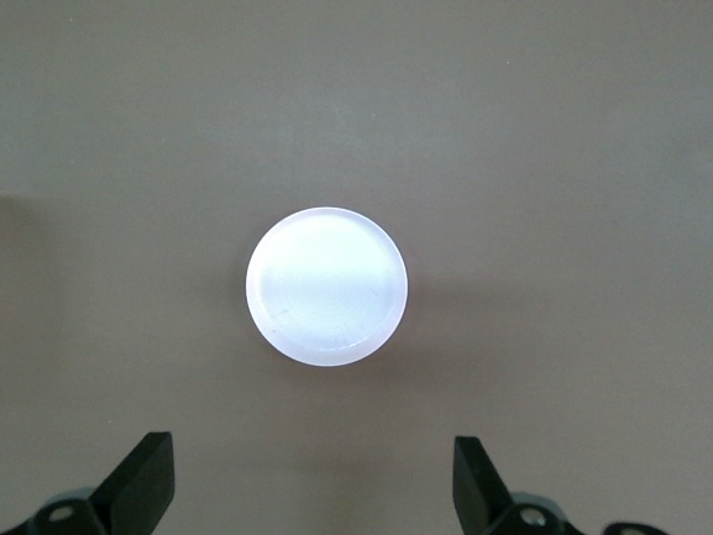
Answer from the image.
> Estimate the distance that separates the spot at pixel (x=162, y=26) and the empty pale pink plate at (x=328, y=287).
34.2 cm
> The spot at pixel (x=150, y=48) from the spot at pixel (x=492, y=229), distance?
43.4 cm
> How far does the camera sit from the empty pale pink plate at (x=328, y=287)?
55.4 cm
